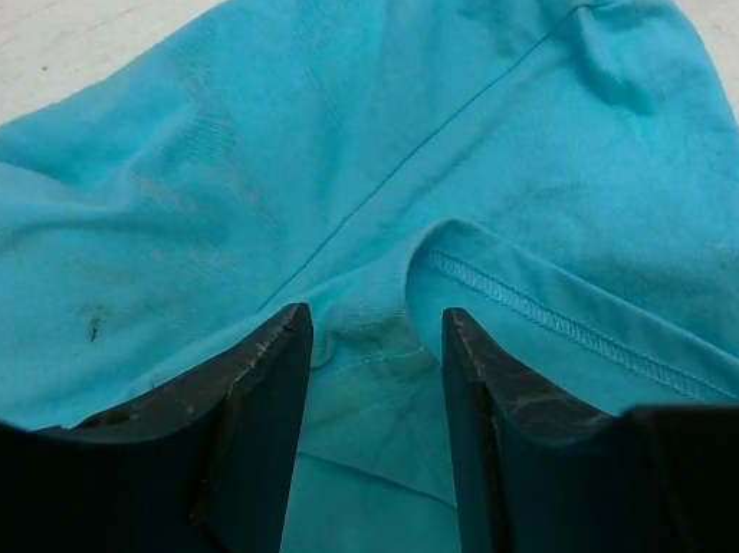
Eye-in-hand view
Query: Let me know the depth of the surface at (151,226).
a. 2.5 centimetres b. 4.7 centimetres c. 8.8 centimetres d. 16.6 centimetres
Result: d.
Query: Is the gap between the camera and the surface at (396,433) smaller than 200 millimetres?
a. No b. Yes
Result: b.
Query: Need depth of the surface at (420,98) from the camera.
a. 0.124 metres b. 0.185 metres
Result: b.
